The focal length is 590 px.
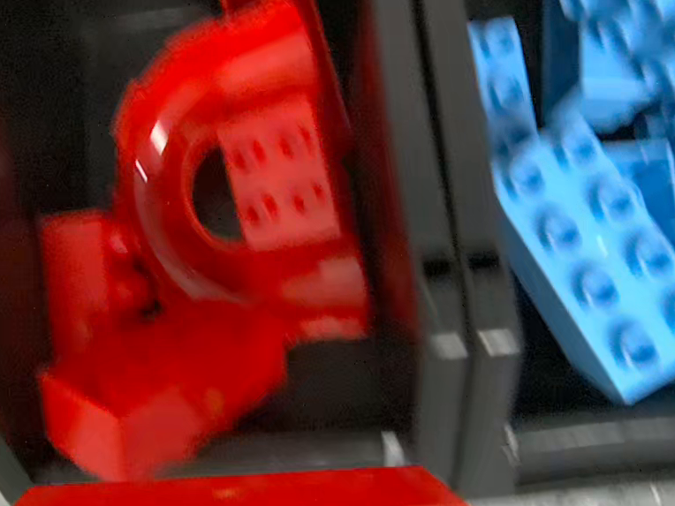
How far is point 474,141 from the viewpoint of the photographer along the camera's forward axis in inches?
5.50

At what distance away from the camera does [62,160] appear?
18.8cm

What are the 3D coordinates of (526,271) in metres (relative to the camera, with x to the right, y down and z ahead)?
(0.050, 0.004, 0.174)

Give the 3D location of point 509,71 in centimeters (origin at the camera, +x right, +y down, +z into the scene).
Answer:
(5.3, -5.5, 20.2)

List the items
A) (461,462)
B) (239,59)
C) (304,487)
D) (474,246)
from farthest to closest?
1. (239,59)
2. (461,462)
3. (474,246)
4. (304,487)

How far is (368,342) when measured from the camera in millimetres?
207

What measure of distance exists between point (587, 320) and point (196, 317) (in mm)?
105

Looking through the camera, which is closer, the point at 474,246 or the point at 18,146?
the point at 474,246

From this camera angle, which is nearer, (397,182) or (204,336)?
(397,182)

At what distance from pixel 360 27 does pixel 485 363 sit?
0.283 ft

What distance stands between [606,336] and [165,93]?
140 mm

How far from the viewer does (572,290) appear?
0.548 feet

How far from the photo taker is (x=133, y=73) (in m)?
0.216

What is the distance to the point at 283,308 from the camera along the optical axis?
0.598 ft

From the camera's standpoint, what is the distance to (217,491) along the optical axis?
83 millimetres

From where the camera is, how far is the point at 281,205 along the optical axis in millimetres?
180

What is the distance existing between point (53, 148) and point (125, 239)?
0.040 m

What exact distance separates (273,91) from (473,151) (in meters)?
0.070

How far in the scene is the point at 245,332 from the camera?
0.564 ft

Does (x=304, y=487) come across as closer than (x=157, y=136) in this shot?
Yes

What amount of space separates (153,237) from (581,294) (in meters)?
0.122

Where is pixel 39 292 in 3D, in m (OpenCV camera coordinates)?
(-0.086, 0.011, 0.160)

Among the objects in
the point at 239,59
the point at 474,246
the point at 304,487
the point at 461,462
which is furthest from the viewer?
the point at 239,59
